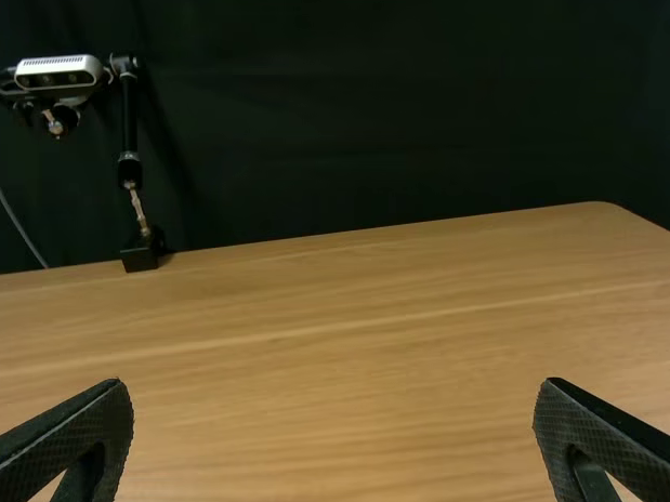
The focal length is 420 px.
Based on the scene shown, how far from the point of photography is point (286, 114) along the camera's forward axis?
25.69 inches

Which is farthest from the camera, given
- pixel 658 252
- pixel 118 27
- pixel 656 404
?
pixel 118 27

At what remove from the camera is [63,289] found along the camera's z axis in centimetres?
56.2

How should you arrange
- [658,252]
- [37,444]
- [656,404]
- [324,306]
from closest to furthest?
[37,444] < [656,404] < [324,306] < [658,252]

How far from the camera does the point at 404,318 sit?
430 mm

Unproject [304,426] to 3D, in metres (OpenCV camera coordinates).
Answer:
(-0.023, 0.135, 0.322)

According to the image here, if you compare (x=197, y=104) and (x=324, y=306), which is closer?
(x=324, y=306)

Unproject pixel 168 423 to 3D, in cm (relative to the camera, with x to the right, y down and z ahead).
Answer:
(-13.5, 14.0, 33.7)

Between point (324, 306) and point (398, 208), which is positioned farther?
point (398, 208)

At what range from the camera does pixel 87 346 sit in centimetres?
43.9

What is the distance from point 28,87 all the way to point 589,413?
0.56 m

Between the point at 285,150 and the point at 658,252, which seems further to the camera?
the point at 285,150

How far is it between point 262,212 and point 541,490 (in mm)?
567

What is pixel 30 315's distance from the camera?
0.51m

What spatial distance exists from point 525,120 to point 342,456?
0.58 metres

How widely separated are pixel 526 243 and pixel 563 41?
0.32 meters

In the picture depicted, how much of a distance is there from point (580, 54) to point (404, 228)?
0.37 m

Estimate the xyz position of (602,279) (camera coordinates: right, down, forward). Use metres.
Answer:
(0.292, 0.031, 0.459)

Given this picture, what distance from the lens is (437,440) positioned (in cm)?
29.9

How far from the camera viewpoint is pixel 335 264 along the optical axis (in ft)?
1.80

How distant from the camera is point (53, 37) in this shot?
1.987ft

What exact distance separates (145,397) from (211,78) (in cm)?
47.3

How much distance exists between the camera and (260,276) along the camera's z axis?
0.54 metres
